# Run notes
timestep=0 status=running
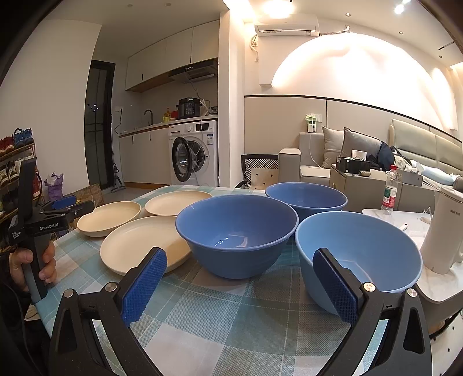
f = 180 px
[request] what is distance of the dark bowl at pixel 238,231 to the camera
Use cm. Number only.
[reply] 30.6
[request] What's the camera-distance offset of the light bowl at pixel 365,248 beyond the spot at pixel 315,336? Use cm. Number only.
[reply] 7.2
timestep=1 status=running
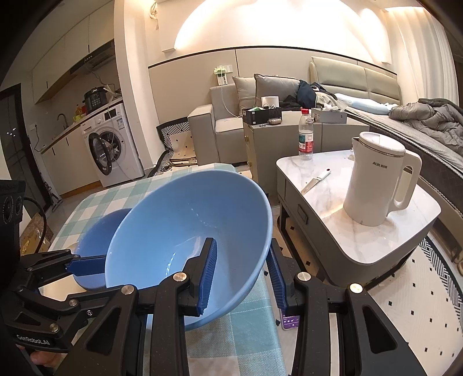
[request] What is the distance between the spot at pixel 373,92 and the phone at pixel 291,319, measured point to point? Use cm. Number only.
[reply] 292.1
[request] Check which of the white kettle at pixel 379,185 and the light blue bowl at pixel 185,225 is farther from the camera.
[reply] white kettle
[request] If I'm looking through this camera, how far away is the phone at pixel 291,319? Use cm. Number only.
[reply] 51.9
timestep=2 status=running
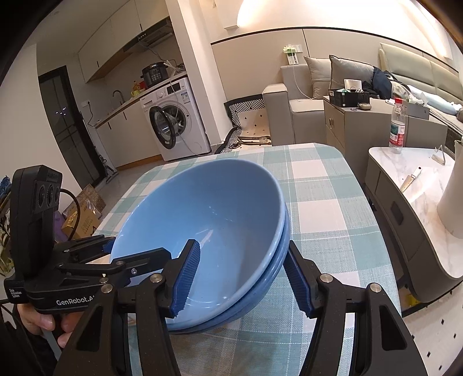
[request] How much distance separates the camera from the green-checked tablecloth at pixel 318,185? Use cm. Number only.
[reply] 33.0
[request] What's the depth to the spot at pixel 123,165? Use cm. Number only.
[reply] 226.6
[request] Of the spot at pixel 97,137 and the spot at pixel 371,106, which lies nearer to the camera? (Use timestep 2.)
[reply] spot at pixel 371,106
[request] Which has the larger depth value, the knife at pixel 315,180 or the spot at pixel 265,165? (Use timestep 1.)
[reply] spot at pixel 265,165
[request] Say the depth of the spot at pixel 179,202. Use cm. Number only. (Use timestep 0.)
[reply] 52.0
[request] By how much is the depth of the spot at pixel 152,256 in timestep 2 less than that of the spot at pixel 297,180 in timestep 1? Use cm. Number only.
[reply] 48.1
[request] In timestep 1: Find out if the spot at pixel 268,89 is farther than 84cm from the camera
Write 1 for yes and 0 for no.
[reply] 1
